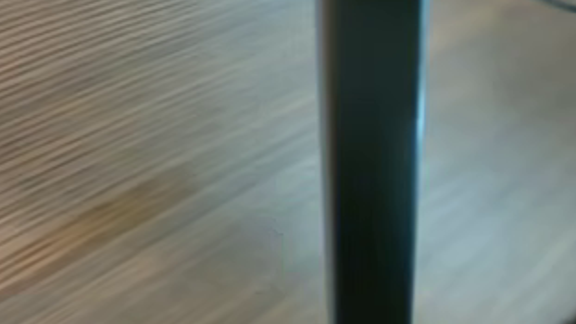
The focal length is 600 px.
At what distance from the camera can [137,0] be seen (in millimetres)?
219

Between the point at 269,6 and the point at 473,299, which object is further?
the point at 473,299

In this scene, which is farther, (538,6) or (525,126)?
(525,126)

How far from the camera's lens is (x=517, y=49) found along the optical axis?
0.379 meters

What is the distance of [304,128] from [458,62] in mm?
118

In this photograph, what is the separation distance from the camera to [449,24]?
329 mm

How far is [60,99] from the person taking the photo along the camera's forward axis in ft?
0.693

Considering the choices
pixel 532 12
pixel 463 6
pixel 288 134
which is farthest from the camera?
pixel 532 12

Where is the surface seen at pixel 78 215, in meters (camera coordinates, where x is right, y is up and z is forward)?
(-0.073, -0.019, 0.225)

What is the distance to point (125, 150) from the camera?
0.229 meters

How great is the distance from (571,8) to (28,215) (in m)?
0.375

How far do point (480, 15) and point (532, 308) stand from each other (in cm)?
27.4

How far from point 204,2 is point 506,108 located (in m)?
0.234

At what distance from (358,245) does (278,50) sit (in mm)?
212

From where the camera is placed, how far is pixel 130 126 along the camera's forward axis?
0.229 metres

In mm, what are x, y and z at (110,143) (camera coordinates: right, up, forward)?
(-62, 7, 225)

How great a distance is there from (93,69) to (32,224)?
5.6 centimetres

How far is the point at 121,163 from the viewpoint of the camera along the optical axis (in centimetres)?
23.0

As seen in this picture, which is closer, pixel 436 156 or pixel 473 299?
pixel 436 156

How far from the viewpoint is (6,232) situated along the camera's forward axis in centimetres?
21.2

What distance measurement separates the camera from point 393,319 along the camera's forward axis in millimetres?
60

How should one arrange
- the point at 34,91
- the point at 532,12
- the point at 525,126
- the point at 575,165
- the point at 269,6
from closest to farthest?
the point at 34,91 → the point at 269,6 → the point at 532,12 → the point at 525,126 → the point at 575,165

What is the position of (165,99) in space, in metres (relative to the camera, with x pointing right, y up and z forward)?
(-0.045, 0.024, 0.234)
